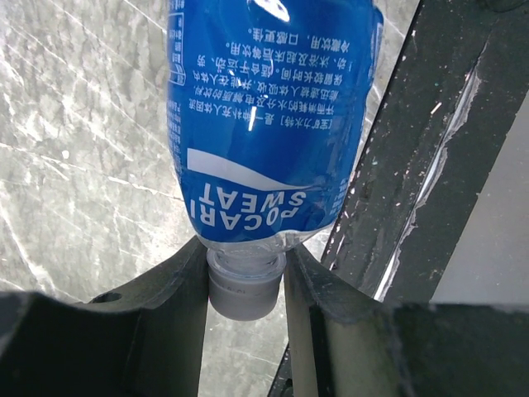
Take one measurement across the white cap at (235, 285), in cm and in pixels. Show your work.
Actual span ≈ 2.6 cm
Endpoints: (209, 284), (279, 287)
Span in the image = √((279 − 209)² + (287 − 284)²) = 70 px
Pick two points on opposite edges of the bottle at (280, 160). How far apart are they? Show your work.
Actual span ≈ 5.3 cm
Endpoints: (174, 160), (353, 160)
Span in the image = 353 − 174 = 179 px
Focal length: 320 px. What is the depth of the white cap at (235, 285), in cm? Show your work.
Distance from the camera = focal length × actual span / span in the image = 320 × 2.6 / 70 = 11.9 cm
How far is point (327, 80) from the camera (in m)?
0.078
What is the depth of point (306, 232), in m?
0.102
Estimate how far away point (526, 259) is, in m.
0.315
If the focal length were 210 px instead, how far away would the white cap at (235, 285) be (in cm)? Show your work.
Distance from the camera = focal length × actual span / span in the image = 210 × 2.6 / 70 = 7.8 cm
